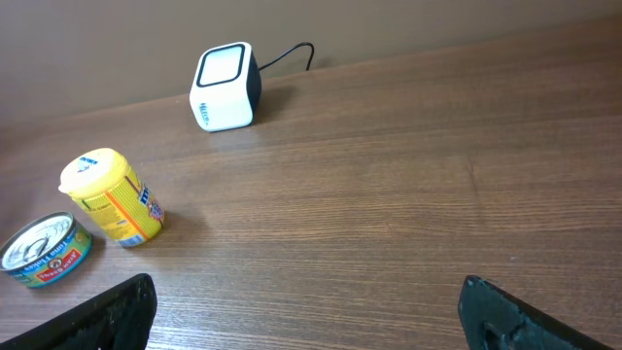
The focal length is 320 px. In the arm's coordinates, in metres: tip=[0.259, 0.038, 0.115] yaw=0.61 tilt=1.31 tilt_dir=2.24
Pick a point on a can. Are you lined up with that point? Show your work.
Can: pixel (46, 249)
Where the gripper would land if lowered straight down: below the image
Error right in the image ≈ -0.287 m
Error up in the image ≈ 0.136 m
Image right, in the arm's axes = (cos(yaw), sin(yaw)) = (cos(0.61), sin(0.61)) = (0.820, 0.573)
Image up, in the arm's axes = (-sin(yaw), cos(yaw)) = (-0.573, 0.820)
Move = error right × image right + error up × image up = -0.287 × (0.820, 0.573) + 0.136 × (-0.573, 0.820) = (-0.313, -0.053) m
Goal = tip + move = (0.259, 0.038) + (-0.313, -0.053) = (-0.054, -0.015) m
Distance to move = √((-0.313)² + (-0.053)²) = 0.317 m
Lined up (within 0.02 m)? 0.317 ≥ 0.02, so no
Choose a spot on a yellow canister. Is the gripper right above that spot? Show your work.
Yellow canister: pixel (102, 185)
Where the gripper would land if lowered straight down: below the image
Error right in the image ≈ -0.200 m
Error up in the image ≈ 0.154 m
Image right, in the arm's axes = (cos(yaw), sin(yaw)) = (cos(0.61), sin(0.61)) = (0.820, 0.573)
Image up, in the arm's axes = (-sin(yaw), cos(yaw)) = (-0.573, 0.820)
Move = error right × image right + error up × image up = -0.200 × (0.820, 0.573) + 0.154 × (-0.573, 0.820) = (-0.252, 0.012) m
Goal = tip + move = (0.259, 0.038) + (-0.252, 0.012) = (0.007, 0.050) m
Distance to move = √((-0.252)² + 0.012²) = 0.252 m
Lined up (within 0.02 m)? 0.252 ≥ 0.02, so no
